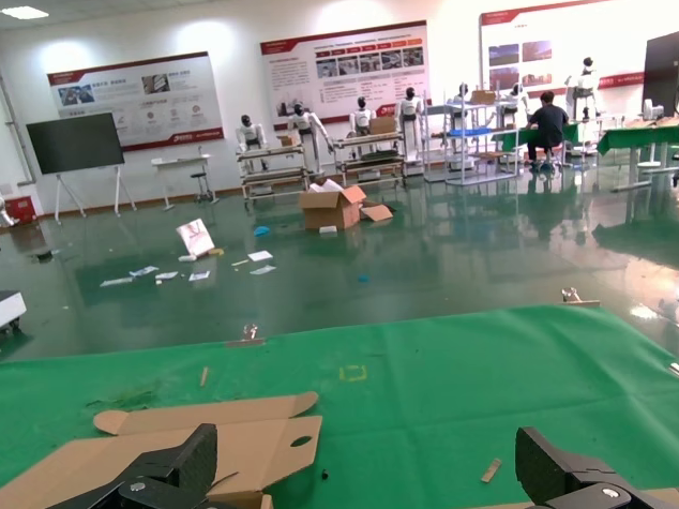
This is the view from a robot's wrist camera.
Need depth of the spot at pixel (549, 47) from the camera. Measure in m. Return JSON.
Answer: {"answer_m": 4.757}
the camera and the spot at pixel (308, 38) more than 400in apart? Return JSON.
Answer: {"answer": false}
